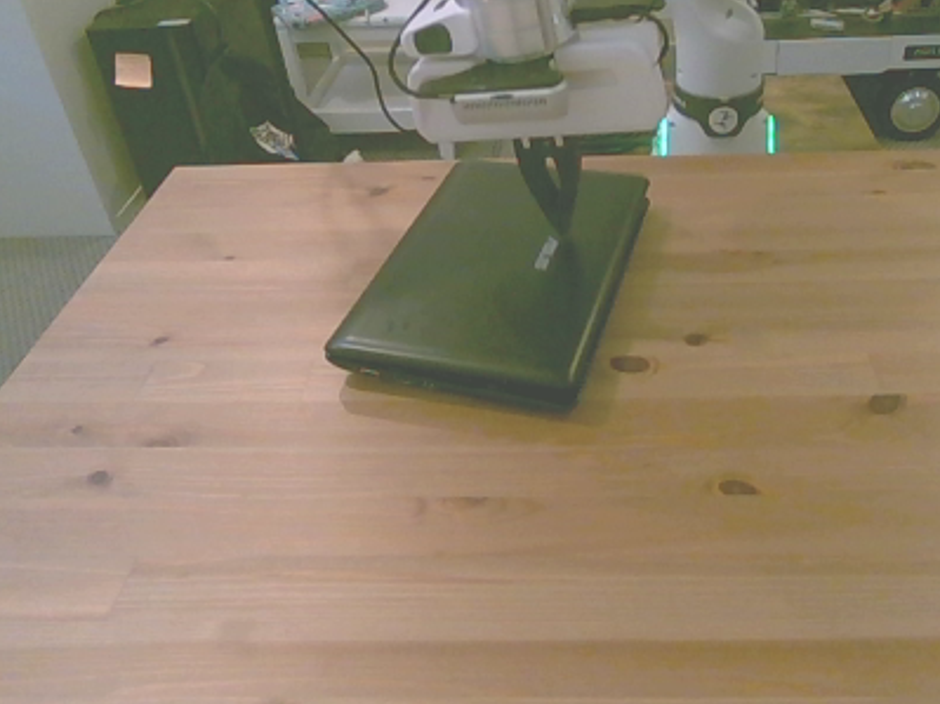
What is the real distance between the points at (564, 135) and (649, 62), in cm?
9.3
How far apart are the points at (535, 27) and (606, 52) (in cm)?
5.6
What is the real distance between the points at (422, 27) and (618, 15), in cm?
14.5
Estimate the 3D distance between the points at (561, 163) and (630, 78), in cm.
10.1
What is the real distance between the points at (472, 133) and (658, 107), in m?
0.15
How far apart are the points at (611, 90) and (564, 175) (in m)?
0.09
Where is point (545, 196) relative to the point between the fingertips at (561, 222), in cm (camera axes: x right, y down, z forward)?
-1.3, -2.1, -2.6
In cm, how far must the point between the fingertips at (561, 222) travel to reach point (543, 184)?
4.7
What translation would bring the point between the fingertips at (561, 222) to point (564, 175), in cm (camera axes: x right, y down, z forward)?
0.3, -3.8, -4.2
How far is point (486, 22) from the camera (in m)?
0.65
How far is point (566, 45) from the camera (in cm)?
67.6
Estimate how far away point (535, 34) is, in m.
0.65
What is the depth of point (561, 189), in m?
0.76
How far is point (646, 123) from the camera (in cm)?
69.7
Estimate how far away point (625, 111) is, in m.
0.69
